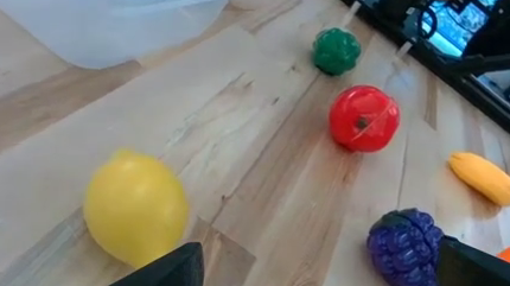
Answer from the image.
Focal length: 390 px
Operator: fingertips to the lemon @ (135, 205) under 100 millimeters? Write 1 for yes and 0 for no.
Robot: 1
